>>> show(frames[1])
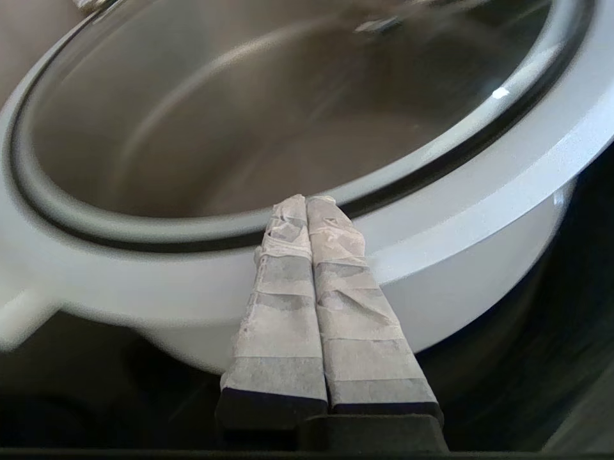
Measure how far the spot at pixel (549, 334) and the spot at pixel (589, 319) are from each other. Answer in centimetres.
1.8
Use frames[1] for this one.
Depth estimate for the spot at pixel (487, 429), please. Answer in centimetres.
18.5
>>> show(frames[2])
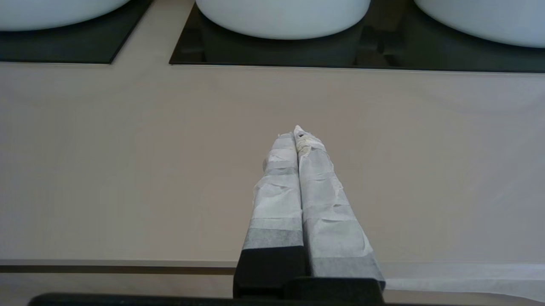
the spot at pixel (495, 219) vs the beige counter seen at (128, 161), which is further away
beige counter seen at (128, 161)
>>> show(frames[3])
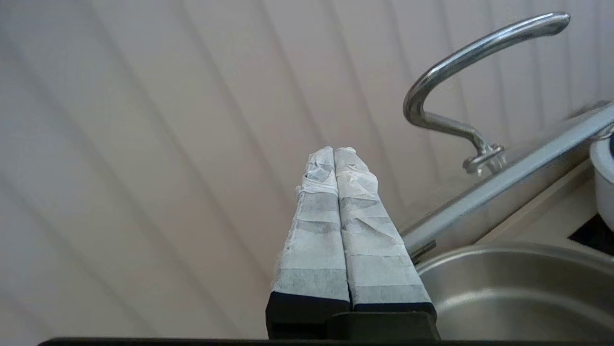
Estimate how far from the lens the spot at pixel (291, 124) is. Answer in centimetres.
35.8
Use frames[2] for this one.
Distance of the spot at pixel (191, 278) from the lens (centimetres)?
18.4
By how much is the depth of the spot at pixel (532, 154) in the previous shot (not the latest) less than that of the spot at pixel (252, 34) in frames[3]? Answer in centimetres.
6.4
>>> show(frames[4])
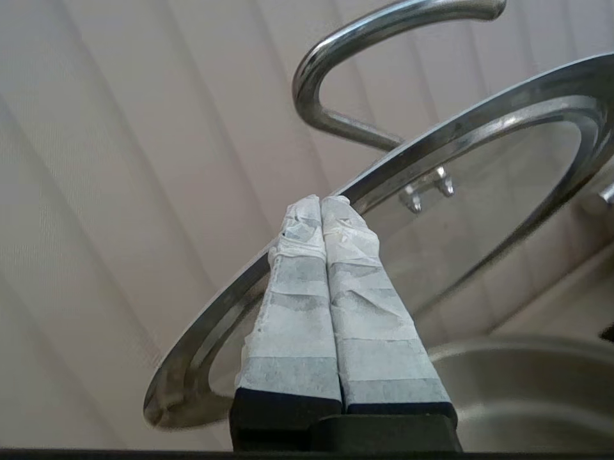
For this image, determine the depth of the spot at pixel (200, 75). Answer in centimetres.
33.6
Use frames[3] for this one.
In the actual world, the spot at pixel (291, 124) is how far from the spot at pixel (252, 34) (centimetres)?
10.2
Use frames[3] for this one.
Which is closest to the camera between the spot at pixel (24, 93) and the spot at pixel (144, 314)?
spot at pixel (24, 93)
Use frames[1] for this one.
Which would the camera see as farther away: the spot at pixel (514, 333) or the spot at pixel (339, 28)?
spot at pixel (339, 28)
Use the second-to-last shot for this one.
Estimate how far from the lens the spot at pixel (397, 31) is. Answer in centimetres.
36.5
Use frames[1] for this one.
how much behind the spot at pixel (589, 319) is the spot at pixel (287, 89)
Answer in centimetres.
15.0
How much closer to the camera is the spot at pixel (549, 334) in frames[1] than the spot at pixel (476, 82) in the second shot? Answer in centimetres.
10.5
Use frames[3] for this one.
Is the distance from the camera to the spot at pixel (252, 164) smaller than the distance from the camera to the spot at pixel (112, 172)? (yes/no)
No
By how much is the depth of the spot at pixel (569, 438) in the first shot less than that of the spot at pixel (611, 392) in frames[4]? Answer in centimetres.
16.3
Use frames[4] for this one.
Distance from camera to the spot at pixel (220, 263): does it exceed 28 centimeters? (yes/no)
Yes
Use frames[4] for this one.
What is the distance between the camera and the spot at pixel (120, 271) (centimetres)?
34.6
